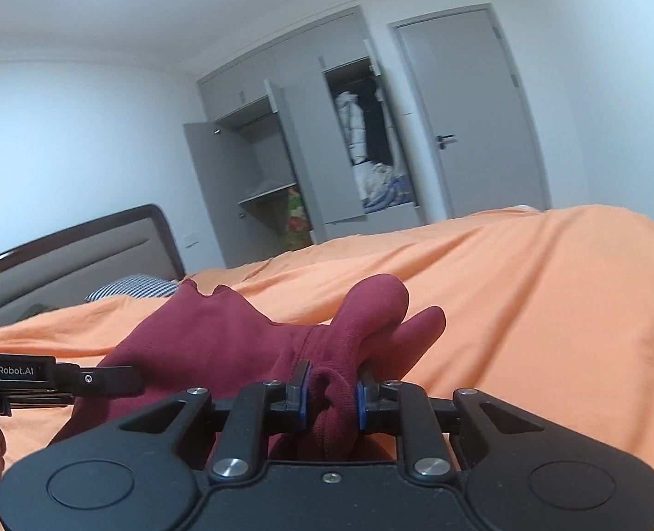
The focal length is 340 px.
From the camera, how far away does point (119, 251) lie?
6.149 feet

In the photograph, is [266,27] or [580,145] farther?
[266,27]

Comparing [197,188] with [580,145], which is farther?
[197,188]

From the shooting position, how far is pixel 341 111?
288.6cm

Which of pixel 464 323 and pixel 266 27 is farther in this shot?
pixel 266 27

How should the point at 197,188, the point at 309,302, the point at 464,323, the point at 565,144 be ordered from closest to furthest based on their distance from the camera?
1. the point at 464,323
2. the point at 309,302
3. the point at 565,144
4. the point at 197,188

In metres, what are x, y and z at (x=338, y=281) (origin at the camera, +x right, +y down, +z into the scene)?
(0.021, 0.030, 0.637)

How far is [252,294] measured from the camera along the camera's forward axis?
0.749 metres

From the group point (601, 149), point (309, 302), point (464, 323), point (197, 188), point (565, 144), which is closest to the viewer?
point (464, 323)

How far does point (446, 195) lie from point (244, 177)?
2.082 meters

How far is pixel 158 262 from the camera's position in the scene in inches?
83.61

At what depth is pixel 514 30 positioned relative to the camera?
2.013 metres

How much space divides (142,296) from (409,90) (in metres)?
2.450

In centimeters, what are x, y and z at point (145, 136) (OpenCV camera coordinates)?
(-148.7, -107.9, 239.4)

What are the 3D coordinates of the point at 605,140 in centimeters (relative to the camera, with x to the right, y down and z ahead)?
(188.2, -89.6, 164.5)

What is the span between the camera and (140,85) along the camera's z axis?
235.1 centimetres

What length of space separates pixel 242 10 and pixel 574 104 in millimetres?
2813

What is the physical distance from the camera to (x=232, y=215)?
329.1 centimetres

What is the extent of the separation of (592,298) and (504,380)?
16.7cm

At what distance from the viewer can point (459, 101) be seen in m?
2.410

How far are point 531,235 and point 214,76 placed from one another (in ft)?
11.198

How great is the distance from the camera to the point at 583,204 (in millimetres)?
2291

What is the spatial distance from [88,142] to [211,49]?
1601 mm
